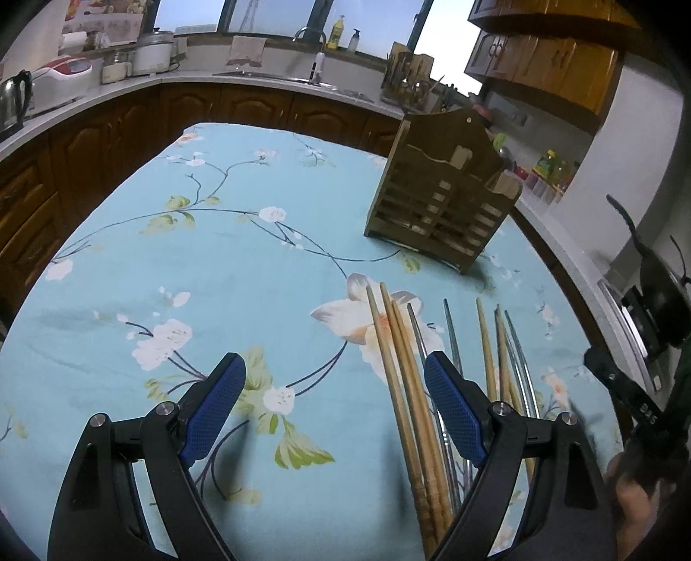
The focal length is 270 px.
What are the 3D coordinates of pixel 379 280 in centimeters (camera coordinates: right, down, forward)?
(4.5, -0.3, 25.3)

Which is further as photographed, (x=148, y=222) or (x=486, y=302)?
(x=486, y=302)

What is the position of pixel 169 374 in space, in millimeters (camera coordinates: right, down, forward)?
(-102, 57, 138)

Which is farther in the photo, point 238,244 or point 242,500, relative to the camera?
point 238,244

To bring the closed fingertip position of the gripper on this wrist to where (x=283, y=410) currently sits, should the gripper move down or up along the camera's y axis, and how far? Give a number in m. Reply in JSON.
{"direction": "down", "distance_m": 0.042}

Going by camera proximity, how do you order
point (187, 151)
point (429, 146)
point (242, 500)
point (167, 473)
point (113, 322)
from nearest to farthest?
point (167, 473), point (242, 500), point (113, 322), point (429, 146), point (187, 151)

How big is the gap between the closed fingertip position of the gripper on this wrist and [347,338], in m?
0.07

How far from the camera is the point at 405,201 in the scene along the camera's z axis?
10.48 inches

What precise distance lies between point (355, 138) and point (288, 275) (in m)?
1.13

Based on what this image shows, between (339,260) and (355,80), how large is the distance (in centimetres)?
162.5

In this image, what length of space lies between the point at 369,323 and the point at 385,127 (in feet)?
3.85

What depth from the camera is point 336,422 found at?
15.1cm

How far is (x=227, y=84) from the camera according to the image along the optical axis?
2.928 ft

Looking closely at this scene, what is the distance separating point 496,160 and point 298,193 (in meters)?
0.26

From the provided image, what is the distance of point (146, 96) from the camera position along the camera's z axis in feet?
2.53

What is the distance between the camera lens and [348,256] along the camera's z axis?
26.6 centimetres

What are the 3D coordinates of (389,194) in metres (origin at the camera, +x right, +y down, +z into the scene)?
(0.060, -0.093, 0.265)

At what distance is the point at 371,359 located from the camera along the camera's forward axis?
7.50 inches

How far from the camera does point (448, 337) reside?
22.7cm

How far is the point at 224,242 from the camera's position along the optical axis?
0.23m

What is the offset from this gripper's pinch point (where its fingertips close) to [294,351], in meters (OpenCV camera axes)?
(-0.026, 0.012, 0.047)

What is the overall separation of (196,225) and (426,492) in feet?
0.97

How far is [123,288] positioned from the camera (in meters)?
0.16

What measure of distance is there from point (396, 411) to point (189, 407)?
5.48 inches

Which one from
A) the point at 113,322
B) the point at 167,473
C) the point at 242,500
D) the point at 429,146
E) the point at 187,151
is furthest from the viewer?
the point at 187,151

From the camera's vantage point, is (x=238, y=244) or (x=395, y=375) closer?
(x=395, y=375)

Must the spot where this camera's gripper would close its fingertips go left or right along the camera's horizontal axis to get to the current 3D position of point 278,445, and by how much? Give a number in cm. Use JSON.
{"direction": "left", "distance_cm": 3.1}
